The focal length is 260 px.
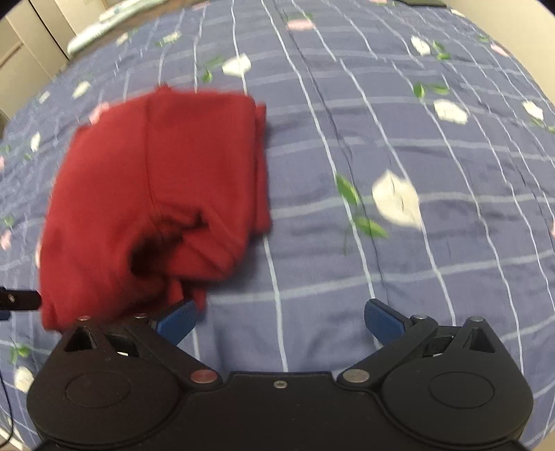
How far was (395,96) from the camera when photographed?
9.78 inches

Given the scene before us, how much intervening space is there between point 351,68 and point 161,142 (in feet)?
0.84

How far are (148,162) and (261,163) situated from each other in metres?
0.10

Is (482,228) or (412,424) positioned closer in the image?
(412,424)

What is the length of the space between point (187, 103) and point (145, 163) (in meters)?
0.07

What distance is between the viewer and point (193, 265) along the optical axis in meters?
0.18

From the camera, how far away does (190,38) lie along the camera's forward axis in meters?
0.36

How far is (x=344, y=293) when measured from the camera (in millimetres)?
184

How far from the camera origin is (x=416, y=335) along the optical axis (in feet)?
0.24

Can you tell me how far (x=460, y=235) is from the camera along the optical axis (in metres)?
0.19

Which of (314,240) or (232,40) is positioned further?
(232,40)

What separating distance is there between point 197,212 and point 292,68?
0.794 ft

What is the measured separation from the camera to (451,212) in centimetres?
19.3

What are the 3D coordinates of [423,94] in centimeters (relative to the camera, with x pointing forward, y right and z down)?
(24.6, 17.5, -17.7)

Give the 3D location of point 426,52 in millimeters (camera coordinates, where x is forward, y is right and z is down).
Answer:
(282, 231, -296)

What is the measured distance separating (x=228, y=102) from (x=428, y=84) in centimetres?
25.7

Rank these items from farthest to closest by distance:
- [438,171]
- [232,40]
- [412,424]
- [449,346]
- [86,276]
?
[232,40], [438,171], [86,276], [449,346], [412,424]

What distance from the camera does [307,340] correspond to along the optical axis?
175 mm

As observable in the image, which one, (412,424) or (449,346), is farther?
(449,346)

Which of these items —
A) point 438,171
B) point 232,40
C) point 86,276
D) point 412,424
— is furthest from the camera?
point 232,40

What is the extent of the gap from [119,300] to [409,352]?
17.9cm

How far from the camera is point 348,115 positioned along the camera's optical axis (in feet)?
0.81

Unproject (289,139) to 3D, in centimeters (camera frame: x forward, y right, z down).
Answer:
(24.2, 0.9, -9.9)
